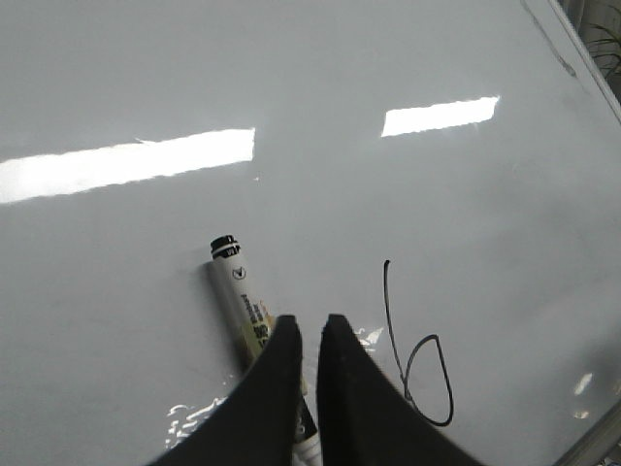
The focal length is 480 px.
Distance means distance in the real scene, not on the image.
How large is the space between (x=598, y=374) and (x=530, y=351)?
8.3 cm

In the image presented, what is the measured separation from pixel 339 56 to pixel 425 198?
5.13 inches

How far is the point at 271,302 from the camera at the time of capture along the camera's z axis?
277 mm

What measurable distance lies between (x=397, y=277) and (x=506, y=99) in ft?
0.838

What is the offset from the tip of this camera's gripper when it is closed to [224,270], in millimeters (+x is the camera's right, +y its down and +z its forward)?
(-46, -3, 139)

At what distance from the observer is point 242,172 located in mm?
299

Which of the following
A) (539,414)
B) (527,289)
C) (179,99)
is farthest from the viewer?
(527,289)

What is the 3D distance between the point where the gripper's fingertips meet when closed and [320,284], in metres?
0.184

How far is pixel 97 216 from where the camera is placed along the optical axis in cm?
24.4

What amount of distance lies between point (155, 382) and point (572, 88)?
549 mm

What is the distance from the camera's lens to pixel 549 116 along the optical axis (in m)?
0.520

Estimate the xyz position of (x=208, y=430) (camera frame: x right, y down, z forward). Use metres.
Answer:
(-0.015, 0.031, 0.068)

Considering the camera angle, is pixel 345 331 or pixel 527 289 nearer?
pixel 345 331

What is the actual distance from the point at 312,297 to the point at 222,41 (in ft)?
0.581

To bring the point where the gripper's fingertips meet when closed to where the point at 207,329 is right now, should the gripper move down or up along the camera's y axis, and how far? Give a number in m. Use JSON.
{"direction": "down", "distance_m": 0.028}

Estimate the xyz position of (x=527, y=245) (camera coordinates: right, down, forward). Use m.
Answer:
(0.194, 0.028, 0.433)

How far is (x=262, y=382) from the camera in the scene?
0.268 feet

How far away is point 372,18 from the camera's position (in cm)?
40.5

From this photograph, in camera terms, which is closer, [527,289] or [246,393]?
[246,393]

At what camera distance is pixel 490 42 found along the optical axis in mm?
495

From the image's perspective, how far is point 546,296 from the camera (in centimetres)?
41.8

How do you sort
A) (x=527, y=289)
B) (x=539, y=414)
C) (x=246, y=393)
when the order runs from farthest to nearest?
(x=527, y=289), (x=539, y=414), (x=246, y=393)

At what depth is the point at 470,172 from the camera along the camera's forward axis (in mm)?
426

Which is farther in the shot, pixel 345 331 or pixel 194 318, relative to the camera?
pixel 194 318

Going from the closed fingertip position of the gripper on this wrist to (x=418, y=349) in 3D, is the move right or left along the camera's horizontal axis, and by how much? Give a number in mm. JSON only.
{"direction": "right", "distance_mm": 72}

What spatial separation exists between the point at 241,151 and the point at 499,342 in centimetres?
23.9

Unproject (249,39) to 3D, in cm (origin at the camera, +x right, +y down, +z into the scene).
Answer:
(-4.2, -12.0, 33.0)
